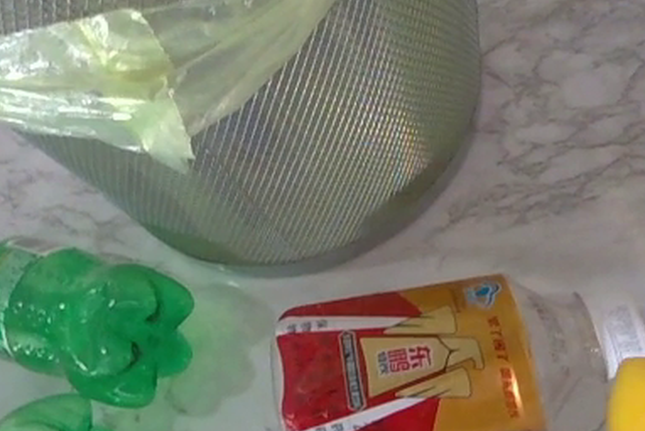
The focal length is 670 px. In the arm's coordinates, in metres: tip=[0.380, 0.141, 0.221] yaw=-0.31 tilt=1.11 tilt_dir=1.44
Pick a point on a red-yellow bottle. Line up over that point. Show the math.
Red-yellow bottle: at (414, 374)
Going straight down, the gripper lands: below the image
Error right in the image ≈ -0.003 m
Error up in the image ≈ 0.046 m
Image right, in the arm's axes = (cos(yaw), sin(yaw)) = (cos(-0.31), sin(-0.31)) = (0.952, -0.305)
Image up, in the arm's axes = (-sin(yaw), cos(yaw)) = (0.305, 0.952)
Move = error right × image right + error up × image up = -0.003 × (0.952, -0.305) + 0.046 × (0.305, 0.952) = (0.011, 0.045) m
Goal = tip + move = (0.380, 0.141) + (0.011, 0.045) = (0.391, 0.186) m
Length of the move = √(0.011² + 0.045²) = 0.046 m
Lined up before the move (within 0.02 m)? 0.046 ≥ 0.02, so no
